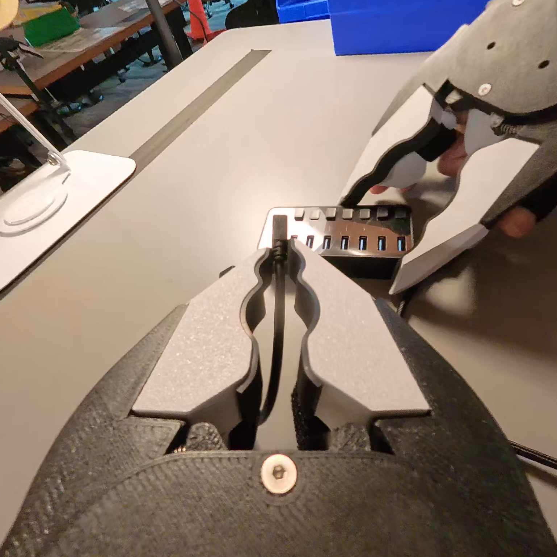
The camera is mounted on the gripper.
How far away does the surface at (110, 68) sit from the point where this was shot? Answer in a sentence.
The depth is 150.7 centimetres.

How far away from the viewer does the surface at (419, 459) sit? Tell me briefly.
Roughly 5.6 centimetres.

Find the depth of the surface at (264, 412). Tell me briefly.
Close to 17.0 centimetres.

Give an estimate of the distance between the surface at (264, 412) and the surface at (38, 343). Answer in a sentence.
My estimate is 19.8 centimetres.

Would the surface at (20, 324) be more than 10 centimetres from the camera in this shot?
Yes.

